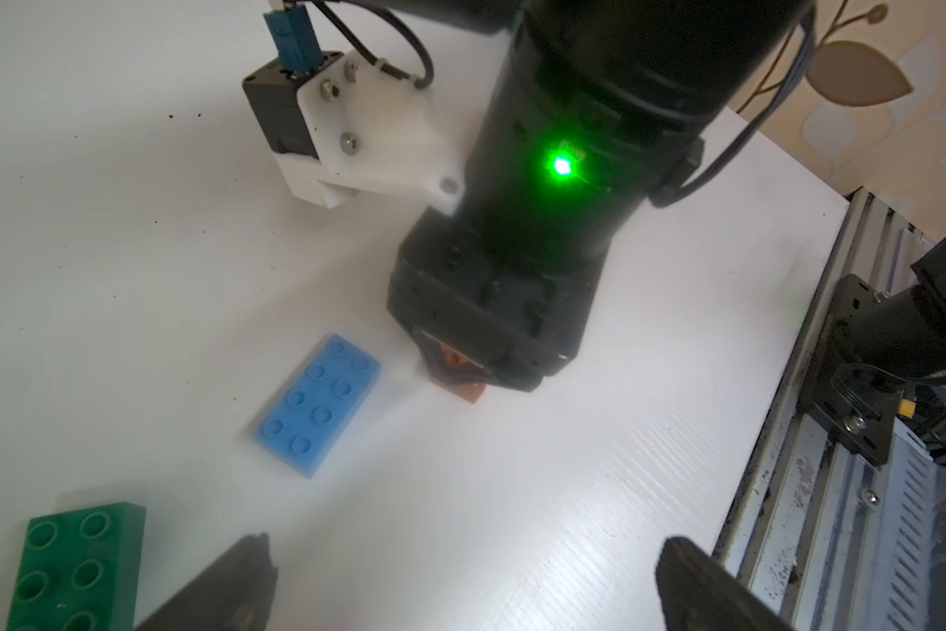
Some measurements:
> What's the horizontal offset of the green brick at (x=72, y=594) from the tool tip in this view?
Left by 5.7 in
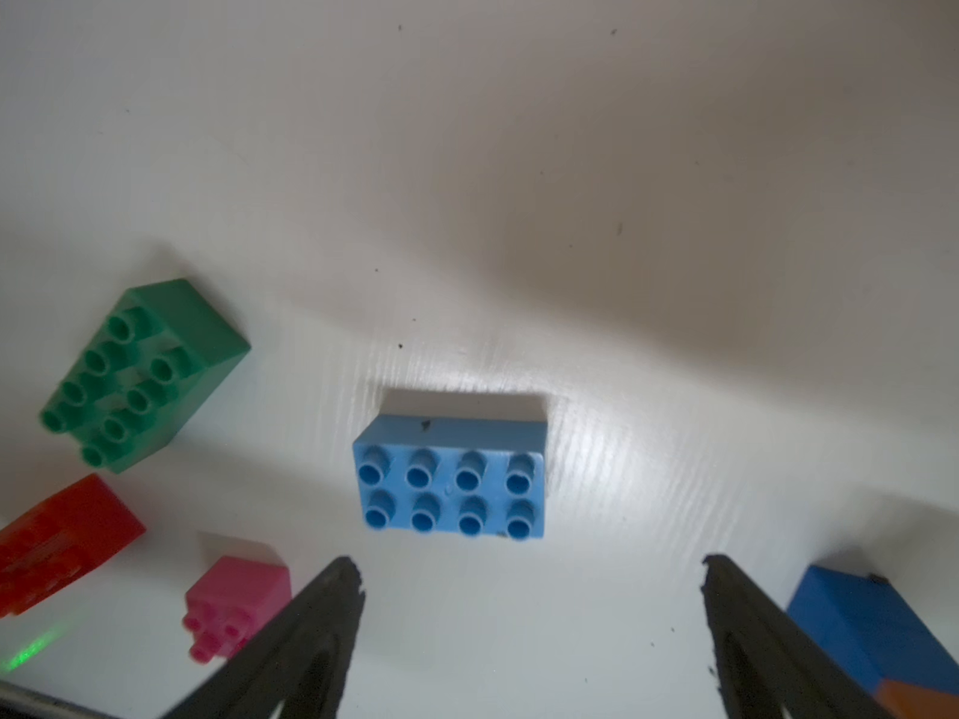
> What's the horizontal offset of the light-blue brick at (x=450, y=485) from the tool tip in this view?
Left by 0.9 in
